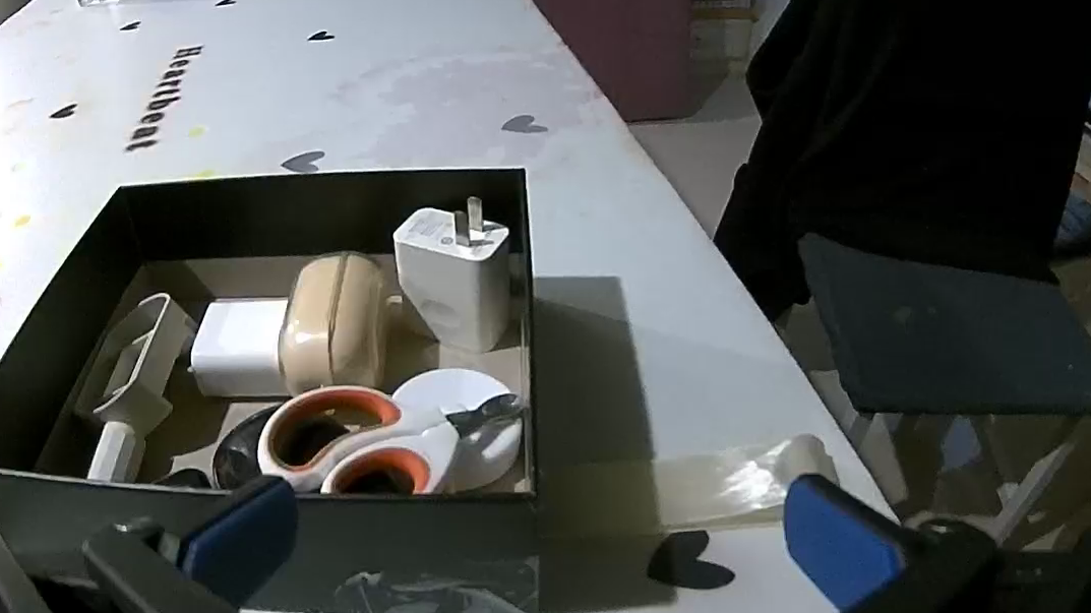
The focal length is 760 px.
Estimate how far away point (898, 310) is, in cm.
84.7
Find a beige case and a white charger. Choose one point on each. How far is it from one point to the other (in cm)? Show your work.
Beige case: pixel (336, 310), depth ≈ 28.2 cm
White charger: pixel (448, 255), depth ≈ 30.0 cm
Difference in the image plane ≈ 4.7 cm
Depth difference = 30.0 − 28.2 = 1.8 cm
Total distance = √(difference in the image plane² + depth difference²) = √(4.7² + 1.8²) = 5.0 cm
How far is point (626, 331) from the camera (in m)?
0.34
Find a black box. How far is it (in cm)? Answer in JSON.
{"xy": [369, 554], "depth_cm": 20.1}
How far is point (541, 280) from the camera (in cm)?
37.2
